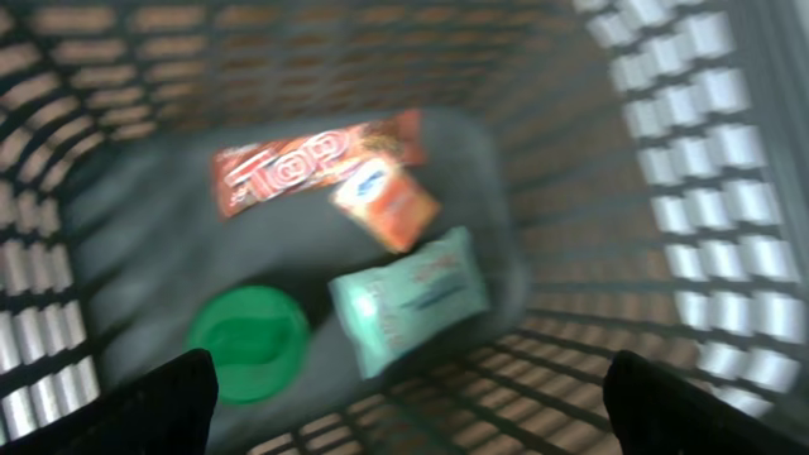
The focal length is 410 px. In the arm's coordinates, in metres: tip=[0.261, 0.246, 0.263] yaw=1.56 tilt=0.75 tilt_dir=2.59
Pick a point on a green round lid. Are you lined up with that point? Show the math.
Green round lid: at (247, 341)
Spot straight below the gripper: (281, 323)
Error right in the picture ≈ -0.020 m
Error up in the picture ≈ -0.010 m
Picture right, in the arm's axes = (cos(yaw), sin(yaw)) = (cos(1.56), sin(1.56)) = (0.011, 1.000)
Picture up, in the arm's axes = (-sin(yaw), cos(yaw)) = (-1.000, 0.011)
Move = error right · picture right + error up · picture up = -0.020 · (0.011, 1.000) + (-0.010) · (-1.000, 0.011) = (0.010, -0.020) m
Target = tip + move = (0.261, 0.246) + (0.010, -0.020) = (0.271, 0.226) m
Distance to move = √(0.010² + (-0.020)²) = 0.022 m
Lined up (within 0.02 m)? 0.022 ≥ 0.02, so no
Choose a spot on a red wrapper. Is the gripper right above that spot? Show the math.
Red wrapper: at (310, 164)
Spot straight below the gripper: (281, 323)
Error right in the picture ≈ 0.022 m
Error up in the picture ≈ 0.119 m
Picture right, in the arm's axes = (cos(yaw), sin(yaw)) = (cos(1.56), sin(1.56)) = (0.011, 1.000)
Picture up, in the arm's axes = (-sin(yaw), cos(yaw)) = (-1.000, 0.011)
Move = error right · picture right + error up · picture up = 0.022 · (0.011, 1.000) + 0.119 · (-1.000, 0.011) = (-0.119, 0.023) m
Target = tip + move = (0.261, 0.246) + (-0.119, 0.023) = (0.142, 0.269) m
Distance to move = √((-0.119)² + 0.023²) = 0.121 m
Lined up (within 0.02 m)? 0.121 ≥ 0.02, so no
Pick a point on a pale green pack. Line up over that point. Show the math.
Pale green pack: at (411, 297)
Spot straight below the gripper: (281, 323)
Error right in the picture ≈ 0.107 m
Error up in the picture ≈ 0.017 m
Picture right, in the arm's axes = (cos(yaw), sin(yaw)) = (cos(1.56), sin(1.56)) = (0.011, 1.000)
Picture up, in the arm's axes = (-sin(yaw), cos(yaw)) = (-1.000, 0.011)
Move = error right · picture right + error up · picture up = 0.107 · (0.011, 1.000) + 0.017 · (-1.000, 0.011) = (-0.016, 0.107) m
Target = tip + move = (0.261, 0.246) + (-0.016, 0.107) = (0.245, 0.353) m
Distance to move = √((-0.016)² + 0.107²) = 0.108 m
Lined up before moving (within 0.02 m)? 0.108 ≥ 0.02, so no
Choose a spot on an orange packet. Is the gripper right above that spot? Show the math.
Orange packet: at (384, 201)
Spot straight below the gripper: (281, 323)
Error right in the picture ≈ 0.080 m
Error up in the picture ≈ 0.093 m
Picture right, in the arm's axes = (cos(yaw), sin(yaw)) = (cos(1.56), sin(1.56)) = (0.011, 1.000)
Picture up, in the arm's axes = (-sin(yaw), cos(yaw)) = (-1.000, 0.011)
Move = error right · picture right + error up · picture up = 0.080 · (0.011, 1.000) + 0.093 · (-1.000, 0.011) = (-0.092, 0.081) m
Target = tip + move = (0.261, 0.246) + (-0.092, 0.081) = (0.169, 0.327) m
Distance to move = √((-0.092)² + 0.081²) = 0.123 m
Lined up (within 0.02 m)? 0.123 ≥ 0.02, so no
